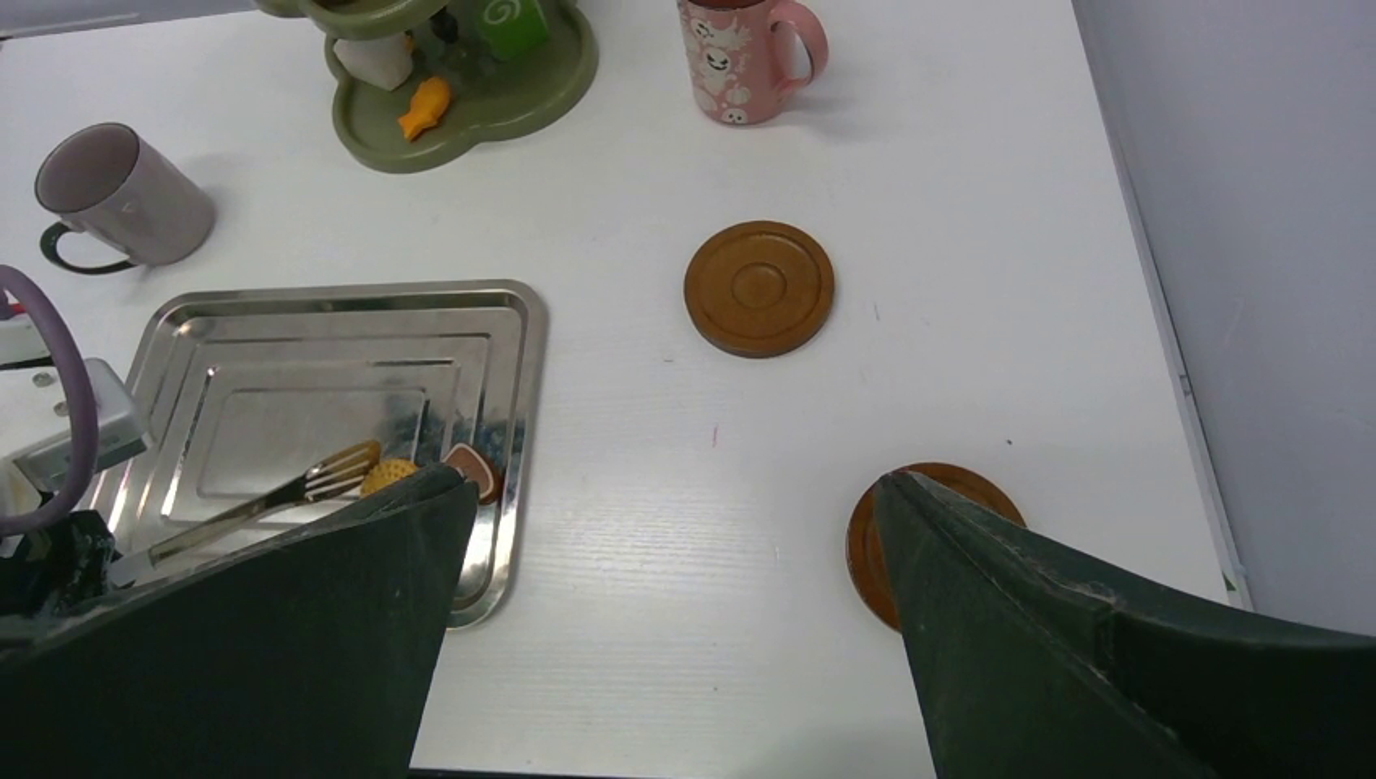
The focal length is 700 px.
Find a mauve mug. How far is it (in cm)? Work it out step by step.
Location: (112, 187)
Edge pixels: (112, 124), (133, 265)
Span in pixels = √((133 - 112)² + (265 - 124)²) = 143 px
Actual span ≈ 11.5 cm
Distance from the camera = focal length · actual span / span in pixels = 700 · 11.5 / 143 = 56.3 cm
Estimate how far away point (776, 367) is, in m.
0.49
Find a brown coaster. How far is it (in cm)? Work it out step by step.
Location: (761, 279)
Edge pixels: (685, 289), (833, 289)
Span in pixels = 833 - 685 = 148 px
Actual span ≈ 10.7 cm
Distance from the camera = focal length · actual span / span in pixels = 700 · 10.7 / 148 = 50.6 cm
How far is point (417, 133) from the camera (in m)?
0.62
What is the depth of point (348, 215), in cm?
60.5
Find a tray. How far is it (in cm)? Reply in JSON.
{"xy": [279, 374], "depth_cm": 55.2}
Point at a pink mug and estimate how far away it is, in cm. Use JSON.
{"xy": [737, 47], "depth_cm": 49.9}
